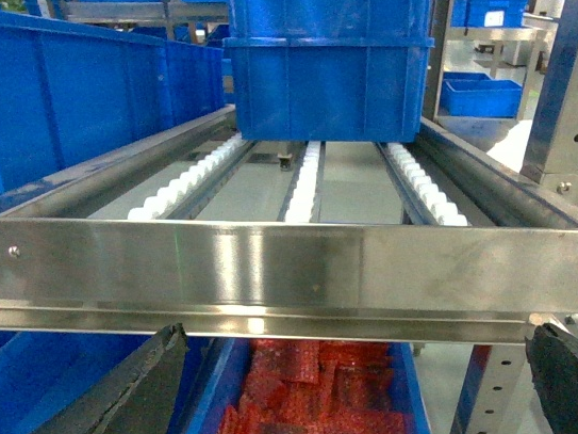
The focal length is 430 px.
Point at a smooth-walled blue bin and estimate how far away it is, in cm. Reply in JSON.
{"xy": [279, 6], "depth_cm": 68.8}
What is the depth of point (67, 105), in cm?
49.4
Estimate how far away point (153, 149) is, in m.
0.557
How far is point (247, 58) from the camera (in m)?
0.720
